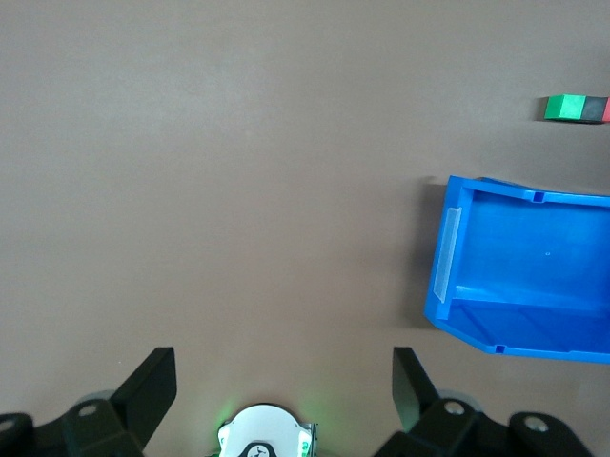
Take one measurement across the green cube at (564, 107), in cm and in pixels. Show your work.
True size ≈ 3.8 cm
Edges: (564, 120), (566, 94)
Size in pixels = √((566 - 564)² + (120 - 94)²) = 26 px
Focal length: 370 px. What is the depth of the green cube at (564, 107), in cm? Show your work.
Depth = focal length · true size / size in pixels = 370 · 3.8 / 26 = 54.1 cm
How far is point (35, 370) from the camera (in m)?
0.734
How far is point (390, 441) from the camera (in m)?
0.085
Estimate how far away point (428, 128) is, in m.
0.601
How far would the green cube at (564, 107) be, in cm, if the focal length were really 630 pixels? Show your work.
Depth = focal length · true size / size in pixels = 630 · 3.8 / 26 = 92.1 cm
